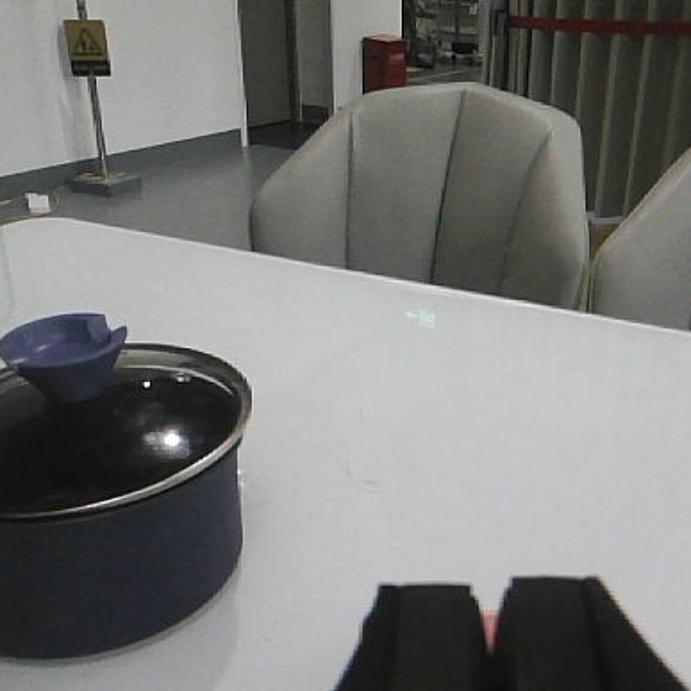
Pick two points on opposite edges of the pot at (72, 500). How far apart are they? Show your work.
Actual size ≈ 17.2 cm
Edge pixels: (77, 315), (77, 654)
Size in the image = 654 − 315 = 339 px
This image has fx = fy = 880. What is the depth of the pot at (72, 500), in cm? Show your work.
Distance from the camera = focal length × actual size ÷ size in the image = 880 × 17.2 ÷ 339 = 44.6 cm
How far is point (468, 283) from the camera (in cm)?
124.4
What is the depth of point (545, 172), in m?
1.148
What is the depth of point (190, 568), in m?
0.445
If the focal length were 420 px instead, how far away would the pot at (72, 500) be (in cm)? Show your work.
Distance from the camera = focal length × actual size ÷ size in the image = 420 × 17.2 ÷ 339 = 21.3 cm
